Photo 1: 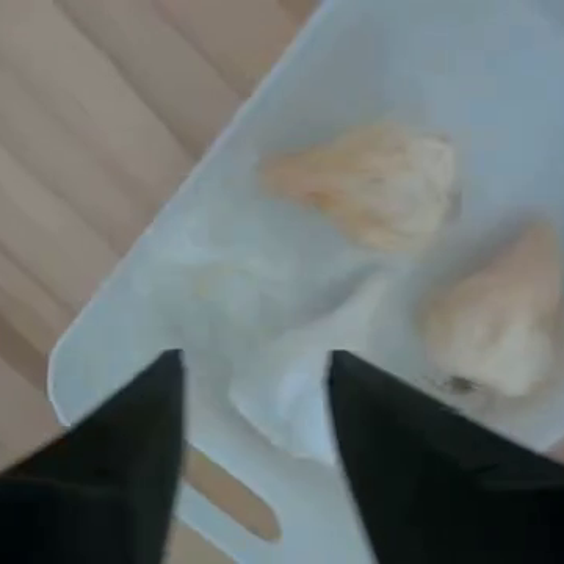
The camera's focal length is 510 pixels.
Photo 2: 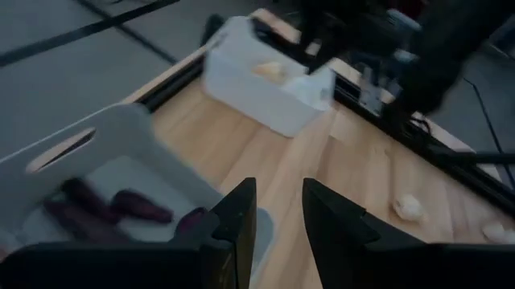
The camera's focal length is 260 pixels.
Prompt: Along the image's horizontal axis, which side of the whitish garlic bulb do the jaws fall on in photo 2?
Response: left

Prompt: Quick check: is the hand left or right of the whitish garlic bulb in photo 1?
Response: left

